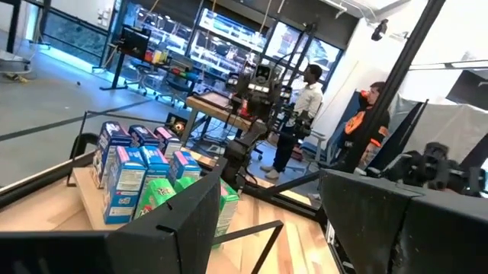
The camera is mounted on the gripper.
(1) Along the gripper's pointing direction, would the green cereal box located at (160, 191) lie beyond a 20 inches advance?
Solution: Nope.
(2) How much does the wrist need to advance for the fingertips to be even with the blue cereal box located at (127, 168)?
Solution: 28.0 centimeters.
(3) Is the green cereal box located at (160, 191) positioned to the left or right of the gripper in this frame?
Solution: Left.
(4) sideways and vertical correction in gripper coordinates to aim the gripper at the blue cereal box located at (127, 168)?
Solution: Left by 21.4 centimeters, down by 13.5 centimeters.
